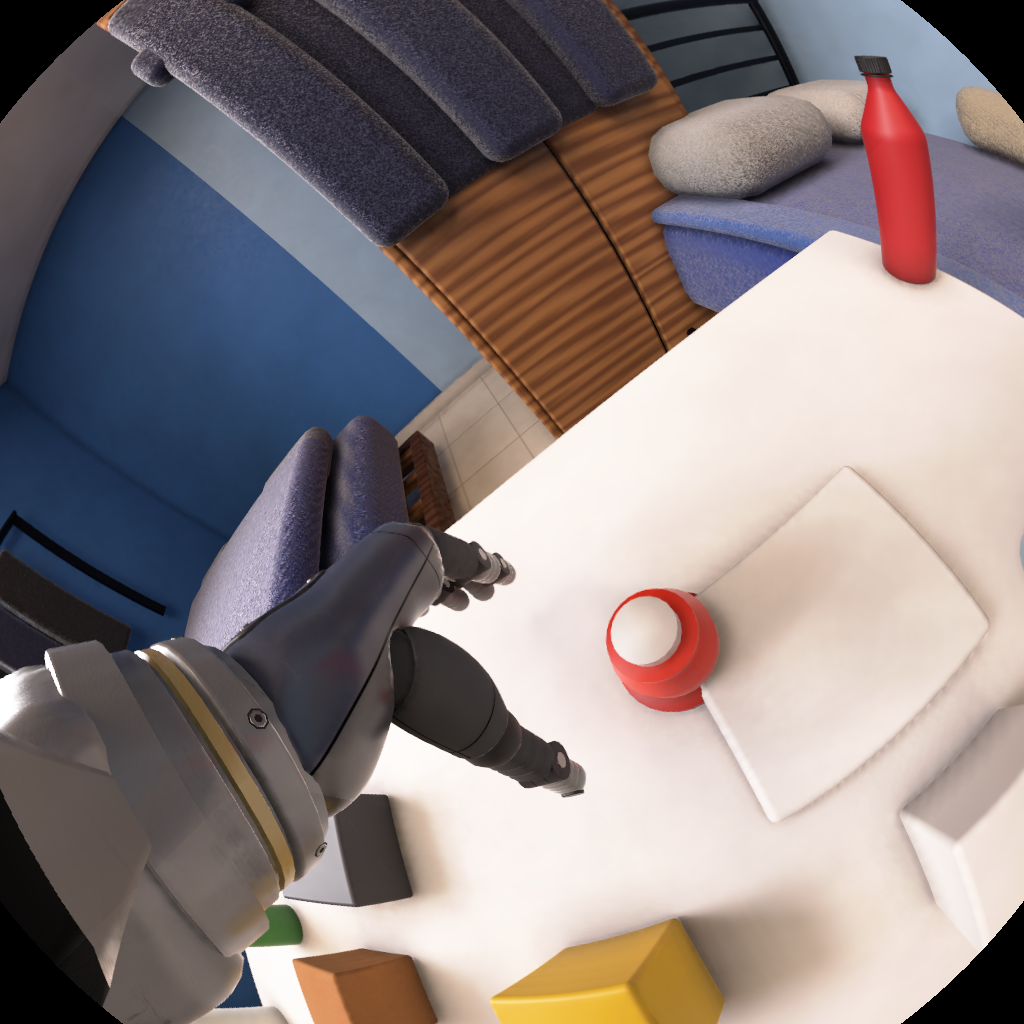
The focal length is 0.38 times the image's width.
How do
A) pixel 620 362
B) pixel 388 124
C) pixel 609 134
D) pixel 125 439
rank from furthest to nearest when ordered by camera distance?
pixel 125 439
pixel 620 362
pixel 609 134
pixel 388 124

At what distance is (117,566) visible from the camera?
4.360 ft

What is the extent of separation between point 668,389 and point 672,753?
280 millimetres

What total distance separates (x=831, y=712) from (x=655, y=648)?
0.354ft

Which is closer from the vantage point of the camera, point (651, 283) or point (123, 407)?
point (651, 283)

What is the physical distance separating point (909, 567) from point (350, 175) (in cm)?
83.6

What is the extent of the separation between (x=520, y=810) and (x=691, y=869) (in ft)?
0.39

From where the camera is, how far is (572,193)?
0.63 m

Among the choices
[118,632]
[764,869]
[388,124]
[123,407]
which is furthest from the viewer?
[123,407]

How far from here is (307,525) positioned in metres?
0.93

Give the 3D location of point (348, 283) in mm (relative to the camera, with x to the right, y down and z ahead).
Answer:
(-803, -1123, 1559)

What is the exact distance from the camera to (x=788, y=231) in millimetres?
406

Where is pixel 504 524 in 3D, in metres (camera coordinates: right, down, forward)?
(-0.007, 0.011, 0.347)

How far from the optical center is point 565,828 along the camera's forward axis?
0.18 m

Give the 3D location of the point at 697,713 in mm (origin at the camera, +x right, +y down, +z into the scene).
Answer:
(104, 113, 180)

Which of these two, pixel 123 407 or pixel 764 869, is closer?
pixel 764 869

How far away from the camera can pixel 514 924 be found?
0.15m

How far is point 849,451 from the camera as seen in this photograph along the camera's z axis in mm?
186

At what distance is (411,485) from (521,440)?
491mm

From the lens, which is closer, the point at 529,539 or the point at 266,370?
the point at 529,539

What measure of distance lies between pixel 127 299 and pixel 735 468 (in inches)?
100.12

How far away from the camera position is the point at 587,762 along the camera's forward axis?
0.660 ft

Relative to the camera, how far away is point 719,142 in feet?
1.38
